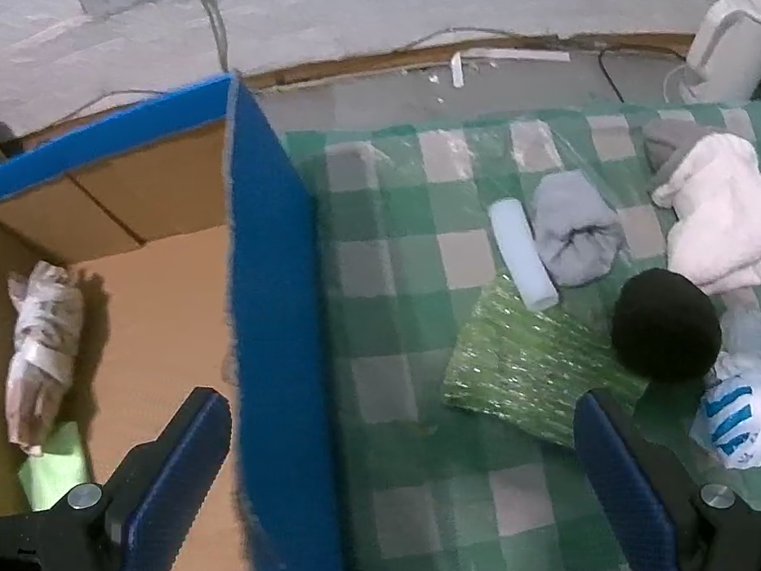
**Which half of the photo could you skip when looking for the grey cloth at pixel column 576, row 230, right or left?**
Left.

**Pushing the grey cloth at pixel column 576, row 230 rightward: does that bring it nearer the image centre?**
No.

